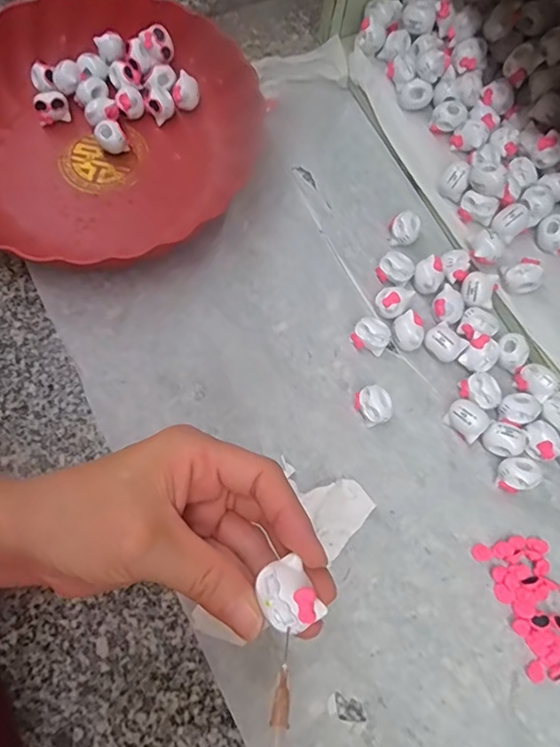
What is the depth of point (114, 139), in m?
0.394
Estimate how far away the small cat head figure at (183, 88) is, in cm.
42.0
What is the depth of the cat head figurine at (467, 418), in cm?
33.9
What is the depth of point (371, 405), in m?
0.332
